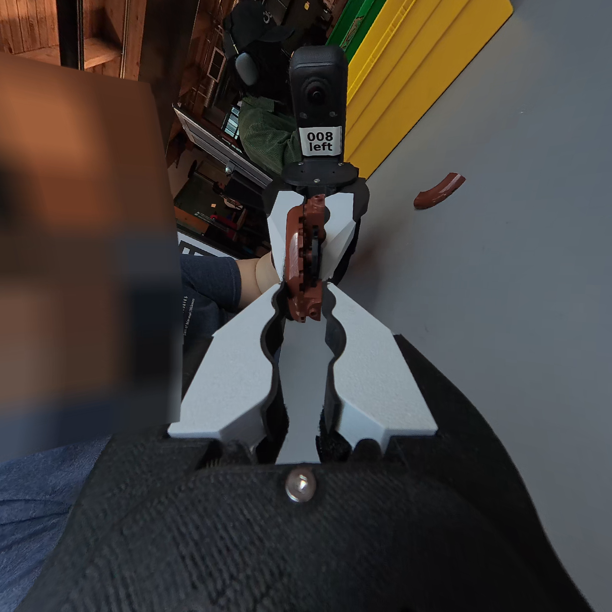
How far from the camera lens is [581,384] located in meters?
0.128

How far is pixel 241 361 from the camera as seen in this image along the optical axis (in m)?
0.083

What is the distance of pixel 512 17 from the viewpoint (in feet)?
0.957

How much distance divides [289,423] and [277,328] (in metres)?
0.281

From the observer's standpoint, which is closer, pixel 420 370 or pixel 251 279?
pixel 420 370

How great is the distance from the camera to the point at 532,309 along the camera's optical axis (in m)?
0.159

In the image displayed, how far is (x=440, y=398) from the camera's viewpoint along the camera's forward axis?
7.1 centimetres

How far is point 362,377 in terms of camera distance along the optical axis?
3.06 inches

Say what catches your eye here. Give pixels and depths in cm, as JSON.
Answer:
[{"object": "lego assembly", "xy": [303, 261], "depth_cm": 14.2}, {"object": "table", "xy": [480, 298], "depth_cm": 19.1}, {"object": "yellow bin", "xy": [414, 73], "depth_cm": 33.3}]

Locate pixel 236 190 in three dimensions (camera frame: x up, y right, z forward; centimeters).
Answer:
(61.3, -36.8, 135.8)

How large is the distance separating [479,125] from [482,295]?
202 mm

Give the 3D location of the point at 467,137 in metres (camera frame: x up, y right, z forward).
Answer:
(0.180, 0.173, 0.275)

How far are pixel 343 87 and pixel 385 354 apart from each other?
0.222 metres

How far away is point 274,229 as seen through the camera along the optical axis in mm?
198

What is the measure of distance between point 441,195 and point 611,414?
0.219 metres

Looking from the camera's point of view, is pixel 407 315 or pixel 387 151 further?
pixel 387 151

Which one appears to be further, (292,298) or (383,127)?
(383,127)

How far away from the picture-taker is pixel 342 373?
79 mm
